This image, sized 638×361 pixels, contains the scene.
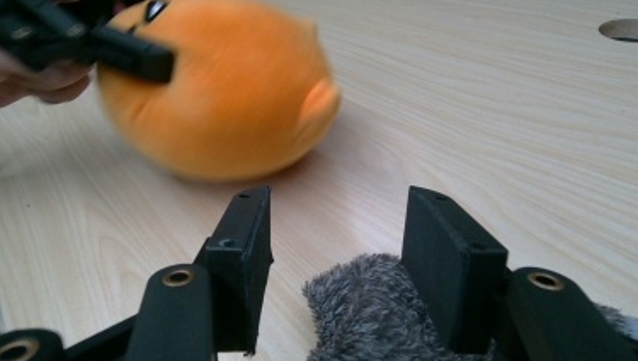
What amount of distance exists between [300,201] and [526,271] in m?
0.182

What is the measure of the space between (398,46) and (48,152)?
357 mm

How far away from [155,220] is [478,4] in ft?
1.363

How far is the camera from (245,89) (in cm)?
19.5

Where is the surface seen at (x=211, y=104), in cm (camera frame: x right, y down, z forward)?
(-5.6, -4.0, 19.2)

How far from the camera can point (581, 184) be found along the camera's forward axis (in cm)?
22.4

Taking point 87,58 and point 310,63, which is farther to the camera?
point 310,63

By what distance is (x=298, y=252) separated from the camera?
0.706ft

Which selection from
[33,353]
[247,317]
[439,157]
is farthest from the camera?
[439,157]

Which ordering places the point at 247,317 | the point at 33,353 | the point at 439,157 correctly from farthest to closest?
the point at 439,157 → the point at 247,317 → the point at 33,353

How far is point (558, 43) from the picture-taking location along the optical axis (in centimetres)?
34.3

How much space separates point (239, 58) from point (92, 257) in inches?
6.31

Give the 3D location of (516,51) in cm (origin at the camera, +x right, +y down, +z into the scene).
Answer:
(17.9, -11.7, 34.4)

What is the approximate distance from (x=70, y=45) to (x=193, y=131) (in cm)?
6.9

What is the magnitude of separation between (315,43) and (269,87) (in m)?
0.048

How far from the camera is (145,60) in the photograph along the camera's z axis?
0.585 feet

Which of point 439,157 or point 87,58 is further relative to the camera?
point 439,157

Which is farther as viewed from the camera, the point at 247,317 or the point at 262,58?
the point at 262,58

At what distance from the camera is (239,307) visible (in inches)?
2.84

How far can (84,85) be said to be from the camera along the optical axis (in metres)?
0.260

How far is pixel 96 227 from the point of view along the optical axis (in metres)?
0.253

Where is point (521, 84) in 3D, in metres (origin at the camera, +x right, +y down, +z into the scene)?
(0.163, -0.077, 0.305)

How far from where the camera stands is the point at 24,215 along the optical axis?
0.274 metres
